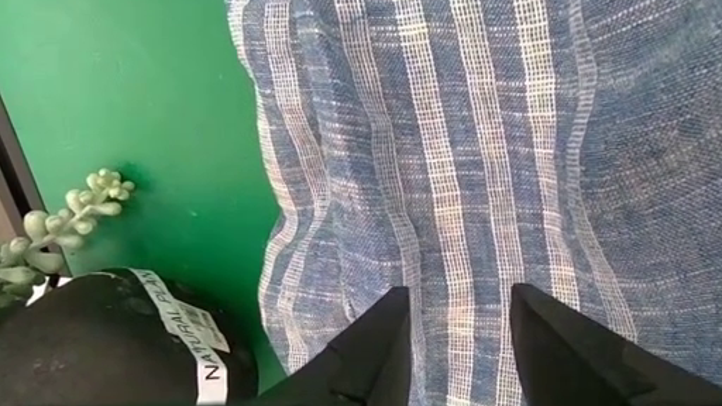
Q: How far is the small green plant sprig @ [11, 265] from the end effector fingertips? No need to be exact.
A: 17 centimetres
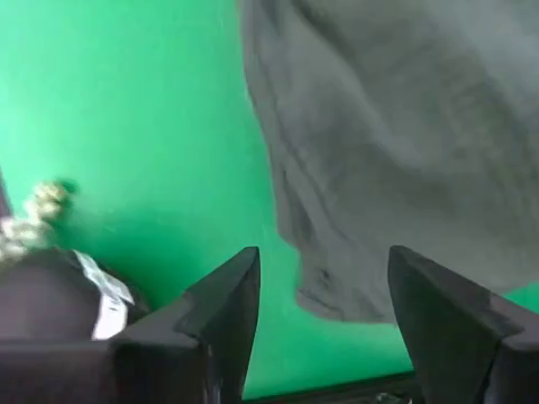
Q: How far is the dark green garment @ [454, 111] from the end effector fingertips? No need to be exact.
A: 14 centimetres
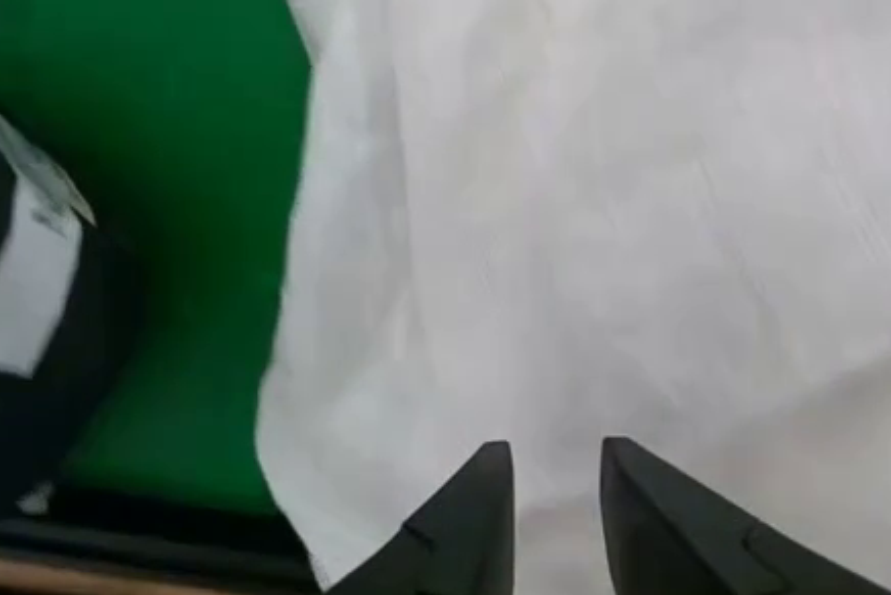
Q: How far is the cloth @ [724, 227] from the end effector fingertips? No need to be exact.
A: 10 centimetres
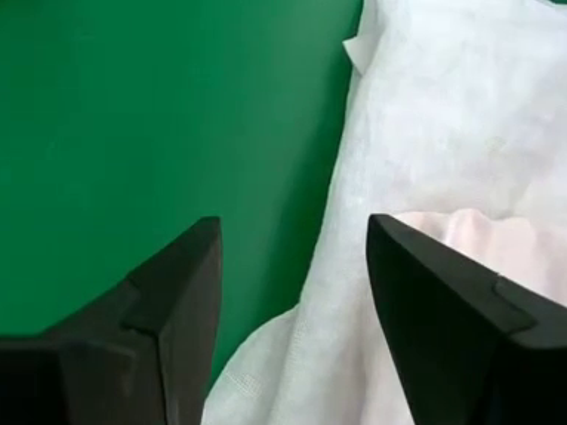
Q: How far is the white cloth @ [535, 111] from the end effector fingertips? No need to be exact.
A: 18 centimetres
